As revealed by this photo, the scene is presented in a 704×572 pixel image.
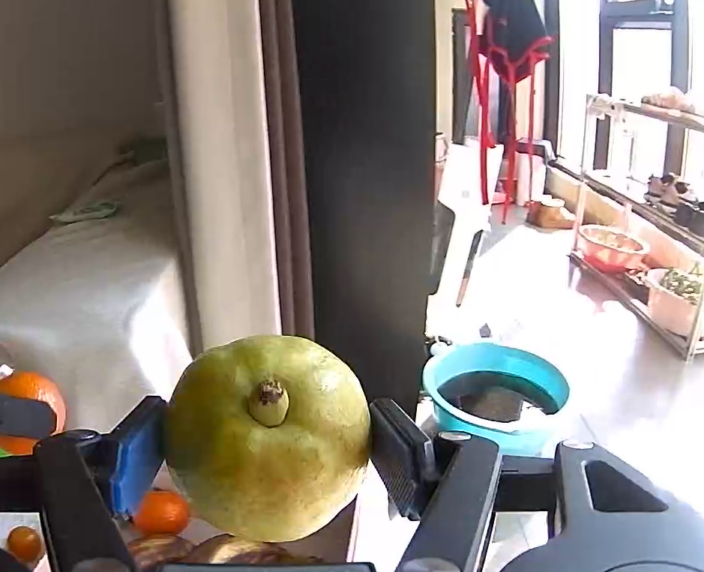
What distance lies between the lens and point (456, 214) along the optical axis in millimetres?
1449

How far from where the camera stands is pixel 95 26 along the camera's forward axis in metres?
1.088

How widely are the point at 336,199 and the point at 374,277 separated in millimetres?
174

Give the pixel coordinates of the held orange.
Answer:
(35, 393)

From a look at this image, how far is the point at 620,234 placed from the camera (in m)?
2.383

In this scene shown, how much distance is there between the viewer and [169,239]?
2.204 feet

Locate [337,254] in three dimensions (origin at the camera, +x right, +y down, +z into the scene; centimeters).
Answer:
(-2.7, -5.8, 103.5)

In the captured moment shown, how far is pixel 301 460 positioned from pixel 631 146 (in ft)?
8.783

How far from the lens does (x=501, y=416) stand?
4.382 ft

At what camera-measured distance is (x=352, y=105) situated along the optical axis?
0.920 meters

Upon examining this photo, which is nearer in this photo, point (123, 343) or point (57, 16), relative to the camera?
point (123, 343)

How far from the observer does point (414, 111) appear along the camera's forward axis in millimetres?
947

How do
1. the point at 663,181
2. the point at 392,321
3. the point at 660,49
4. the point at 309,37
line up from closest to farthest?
the point at 309,37 → the point at 392,321 → the point at 663,181 → the point at 660,49

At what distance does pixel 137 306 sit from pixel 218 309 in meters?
0.138

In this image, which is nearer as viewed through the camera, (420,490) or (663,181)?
(420,490)

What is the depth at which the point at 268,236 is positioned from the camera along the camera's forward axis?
2.032 ft

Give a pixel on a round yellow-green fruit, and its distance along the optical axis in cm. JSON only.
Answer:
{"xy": [268, 438], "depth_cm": 10.9}

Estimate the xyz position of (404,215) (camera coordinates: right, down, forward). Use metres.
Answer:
(0.098, -0.129, 1.025)

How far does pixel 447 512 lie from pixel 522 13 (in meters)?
1.448
